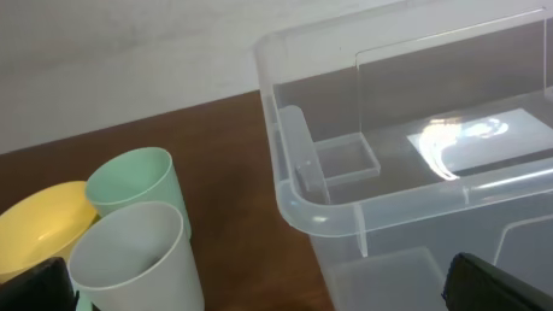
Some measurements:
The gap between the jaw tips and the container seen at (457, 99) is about 0.397 m.
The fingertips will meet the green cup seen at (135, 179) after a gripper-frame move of 0.119 m to the left, 0.121 m down and 0.237 m forward.
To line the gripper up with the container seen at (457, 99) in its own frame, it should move 0.210 m to the right and 0.076 m down.
